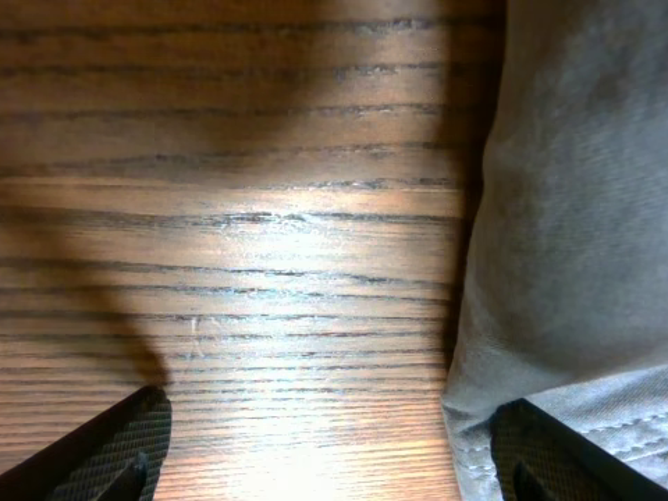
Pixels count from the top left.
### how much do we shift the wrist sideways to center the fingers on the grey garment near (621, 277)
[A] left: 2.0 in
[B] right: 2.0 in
[B] right: 2.0 in

